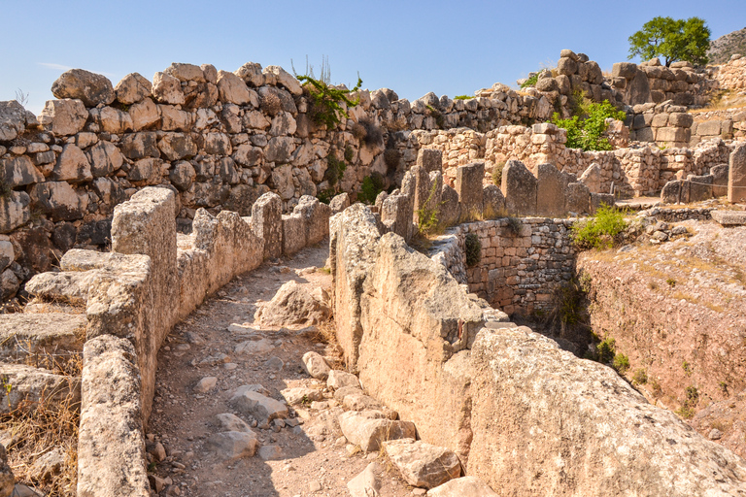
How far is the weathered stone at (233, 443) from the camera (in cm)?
319.1
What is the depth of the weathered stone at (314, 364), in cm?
434.0
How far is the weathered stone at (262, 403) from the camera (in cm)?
368.4
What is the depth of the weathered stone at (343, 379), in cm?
415.6
